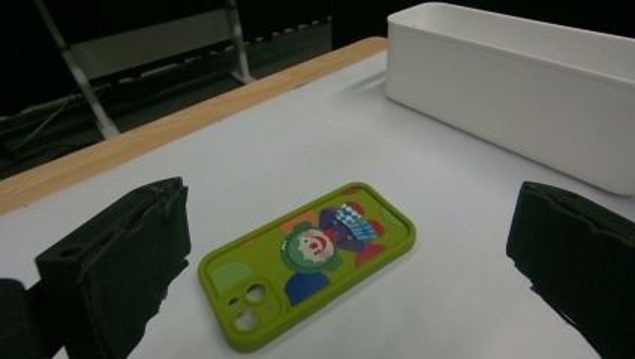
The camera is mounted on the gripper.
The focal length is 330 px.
Query: What's the camera depth reading for the tray at column 524, row 112 (mm)? Tell me briefly.
Result: Maybe 289 mm.
Query: what depth is the surface at column 168, row 323 at
Use mm. Tell me briefly.
Result: It's about 205 mm away.
Query: Is the surface at column 143, row 220 in front of the phone case at column 312, row 262, as seen from the camera? Answer yes or no.
Result: yes
Query: How far from the camera would you say the surface at column 175, row 241 is (mm)? Tell me briefly.
Result: Approximately 75 mm.
Query: what's the real distance the phone case at column 312, row 262 to the tray at column 524, row 112
Use mm. Tell me briefly.
Result: roughly 232 mm
